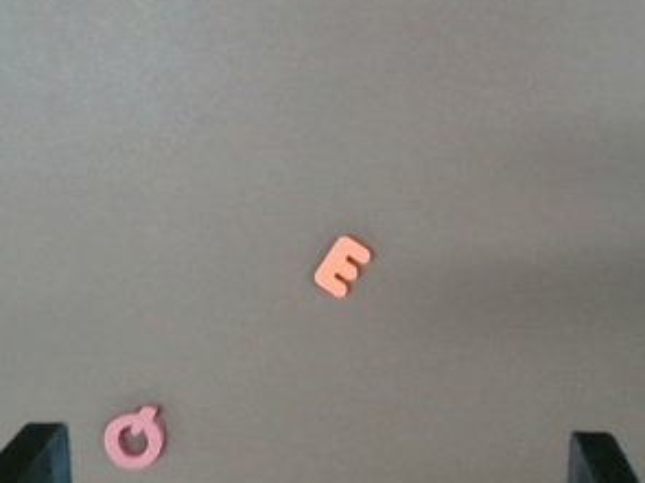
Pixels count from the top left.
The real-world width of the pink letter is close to 33 mm.
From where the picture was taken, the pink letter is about 486 mm away.
